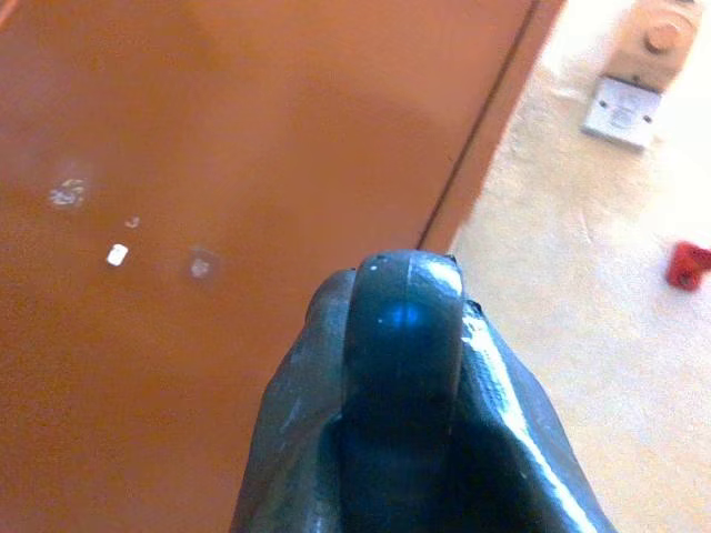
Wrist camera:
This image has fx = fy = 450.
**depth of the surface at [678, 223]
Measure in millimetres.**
Around 549 mm.

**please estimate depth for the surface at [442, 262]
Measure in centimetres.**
It's roughly 6.7 cm from the lens.

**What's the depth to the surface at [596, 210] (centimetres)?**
I'd say 56.3 cm.

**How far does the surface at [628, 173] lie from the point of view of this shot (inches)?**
I'd estimate 22.3 in.

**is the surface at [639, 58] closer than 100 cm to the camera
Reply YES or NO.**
YES

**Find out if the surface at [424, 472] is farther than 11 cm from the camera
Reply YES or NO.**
NO

